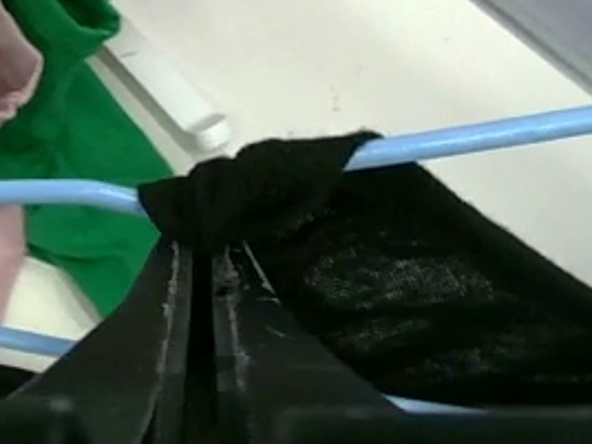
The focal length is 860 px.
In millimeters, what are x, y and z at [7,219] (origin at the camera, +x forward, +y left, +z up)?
(516, 177, 1)

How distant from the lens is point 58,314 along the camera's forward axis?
52.0cm

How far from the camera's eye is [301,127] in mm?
627

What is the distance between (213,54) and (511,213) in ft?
0.808

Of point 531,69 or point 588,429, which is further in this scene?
point 531,69

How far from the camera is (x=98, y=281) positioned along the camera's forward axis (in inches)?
20.24

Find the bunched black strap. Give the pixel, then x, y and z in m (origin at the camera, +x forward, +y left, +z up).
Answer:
(252, 193), at (0.138, 0.007, 0.005)

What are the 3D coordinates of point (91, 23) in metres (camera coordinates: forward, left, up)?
(0.430, 0.105, 0.102)

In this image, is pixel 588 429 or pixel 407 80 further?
pixel 407 80

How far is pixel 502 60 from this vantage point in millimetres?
702

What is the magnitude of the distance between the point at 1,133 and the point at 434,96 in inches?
13.10

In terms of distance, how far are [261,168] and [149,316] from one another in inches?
1.55

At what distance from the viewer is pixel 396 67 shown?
674mm

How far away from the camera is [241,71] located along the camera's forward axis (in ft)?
2.102

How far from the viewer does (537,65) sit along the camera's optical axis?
2.321 feet

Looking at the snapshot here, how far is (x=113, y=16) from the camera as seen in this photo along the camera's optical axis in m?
0.431

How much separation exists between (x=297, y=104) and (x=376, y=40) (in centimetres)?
9.8

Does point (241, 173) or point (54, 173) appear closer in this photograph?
point (241, 173)
